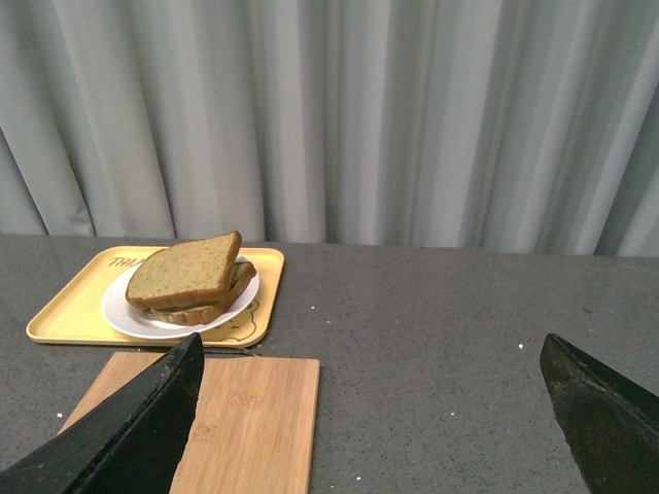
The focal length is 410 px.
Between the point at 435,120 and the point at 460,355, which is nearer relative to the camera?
the point at 460,355

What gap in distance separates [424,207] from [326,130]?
0.216 m

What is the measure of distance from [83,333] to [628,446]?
595 mm

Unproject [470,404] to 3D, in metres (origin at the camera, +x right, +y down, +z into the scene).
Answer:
(0.147, 0.160, 0.427)

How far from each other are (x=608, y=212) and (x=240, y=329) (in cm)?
61.9

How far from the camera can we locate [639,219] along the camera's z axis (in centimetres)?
66.7

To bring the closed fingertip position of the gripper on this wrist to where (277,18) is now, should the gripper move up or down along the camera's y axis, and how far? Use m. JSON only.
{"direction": "up", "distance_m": 0.344}

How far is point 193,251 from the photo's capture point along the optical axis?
0.537m

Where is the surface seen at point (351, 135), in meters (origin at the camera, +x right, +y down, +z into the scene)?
(0.035, -0.189, 0.663)

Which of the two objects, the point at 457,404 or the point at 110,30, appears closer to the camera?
the point at 457,404

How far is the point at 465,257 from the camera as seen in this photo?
0.692m

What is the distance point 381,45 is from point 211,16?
0.771ft

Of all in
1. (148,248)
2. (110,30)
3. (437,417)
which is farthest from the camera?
(148,248)

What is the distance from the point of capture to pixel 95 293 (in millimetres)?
605

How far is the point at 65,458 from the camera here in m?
0.062

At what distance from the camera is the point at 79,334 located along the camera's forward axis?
0.528 m

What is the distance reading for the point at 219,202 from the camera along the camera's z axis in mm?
691

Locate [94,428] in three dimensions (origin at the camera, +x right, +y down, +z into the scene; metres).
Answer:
(-0.039, 0.029, 0.067)

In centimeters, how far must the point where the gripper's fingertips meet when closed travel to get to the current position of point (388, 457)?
32.7

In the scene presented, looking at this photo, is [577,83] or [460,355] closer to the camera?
[460,355]

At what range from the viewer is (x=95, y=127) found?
2.027 feet

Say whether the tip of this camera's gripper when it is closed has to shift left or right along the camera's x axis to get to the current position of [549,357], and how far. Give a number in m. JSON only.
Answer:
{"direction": "right", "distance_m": 0.044}

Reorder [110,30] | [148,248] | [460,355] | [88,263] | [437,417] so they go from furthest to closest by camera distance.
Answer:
[148,248] → [88,263] → [110,30] → [460,355] → [437,417]

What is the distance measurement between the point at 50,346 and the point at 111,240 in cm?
27.8

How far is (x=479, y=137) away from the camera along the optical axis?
0.628m

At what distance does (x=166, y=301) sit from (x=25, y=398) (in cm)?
17.5

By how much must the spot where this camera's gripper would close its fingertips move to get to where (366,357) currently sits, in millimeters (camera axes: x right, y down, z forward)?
(35, 103, 388)
